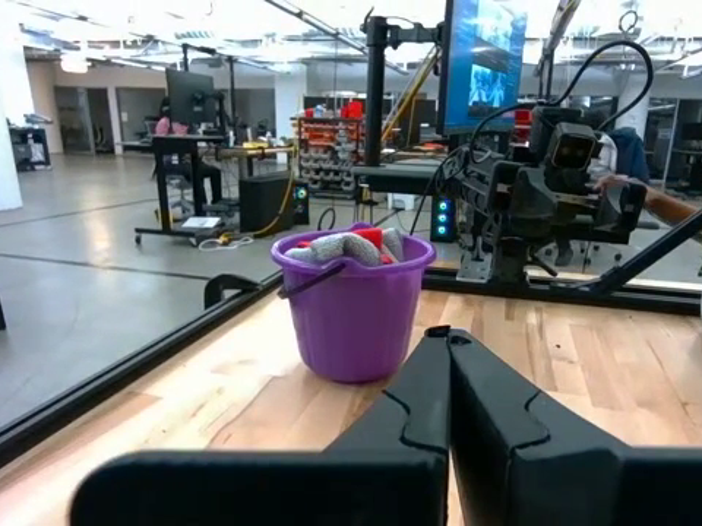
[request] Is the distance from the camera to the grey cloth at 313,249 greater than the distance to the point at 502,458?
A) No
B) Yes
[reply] B
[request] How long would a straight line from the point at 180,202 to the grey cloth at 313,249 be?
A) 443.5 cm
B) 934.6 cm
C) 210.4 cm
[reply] A
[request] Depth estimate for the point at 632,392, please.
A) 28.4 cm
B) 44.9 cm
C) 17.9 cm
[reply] B
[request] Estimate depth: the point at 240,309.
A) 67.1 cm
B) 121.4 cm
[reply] A
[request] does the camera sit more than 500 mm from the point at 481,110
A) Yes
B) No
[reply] A
